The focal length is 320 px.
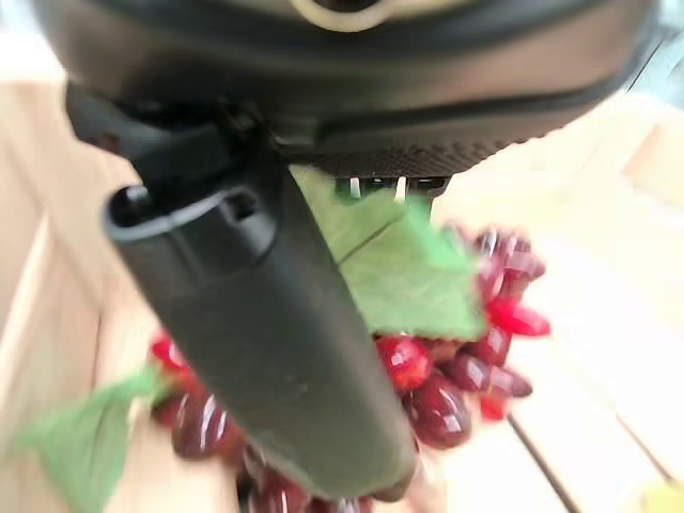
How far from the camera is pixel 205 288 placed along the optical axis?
0.053 meters

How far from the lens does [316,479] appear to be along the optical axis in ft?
0.283

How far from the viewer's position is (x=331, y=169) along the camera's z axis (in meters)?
0.069

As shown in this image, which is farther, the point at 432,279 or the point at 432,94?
the point at 432,279

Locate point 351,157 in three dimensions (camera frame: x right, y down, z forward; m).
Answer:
(0.002, -0.021, 0.061)

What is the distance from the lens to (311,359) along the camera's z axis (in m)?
0.064

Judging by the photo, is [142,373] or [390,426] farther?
[142,373]

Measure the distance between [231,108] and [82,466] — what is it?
0.570 ft

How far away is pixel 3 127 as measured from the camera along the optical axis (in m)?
0.140

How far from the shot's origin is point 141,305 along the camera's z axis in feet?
0.718

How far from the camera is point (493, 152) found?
60 millimetres

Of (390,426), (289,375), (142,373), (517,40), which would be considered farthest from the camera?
(142,373)

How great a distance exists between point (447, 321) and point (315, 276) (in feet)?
0.236

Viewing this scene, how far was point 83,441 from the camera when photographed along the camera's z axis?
141mm

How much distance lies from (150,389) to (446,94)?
0.175 meters

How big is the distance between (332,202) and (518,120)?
0.050 metres

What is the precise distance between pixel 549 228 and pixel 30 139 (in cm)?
37.8

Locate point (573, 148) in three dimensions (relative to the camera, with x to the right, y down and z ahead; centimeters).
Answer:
(20.0, -10.3, 27.9)

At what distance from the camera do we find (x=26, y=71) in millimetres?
138

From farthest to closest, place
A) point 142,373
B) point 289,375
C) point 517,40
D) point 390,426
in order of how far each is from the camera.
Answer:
point 142,373
point 390,426
point 289,375
point 517,40

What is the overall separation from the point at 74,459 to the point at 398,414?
144mm

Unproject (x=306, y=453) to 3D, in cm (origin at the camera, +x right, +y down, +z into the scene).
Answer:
(-0.9, 4.5, 7.8)

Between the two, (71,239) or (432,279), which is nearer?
(432,279)
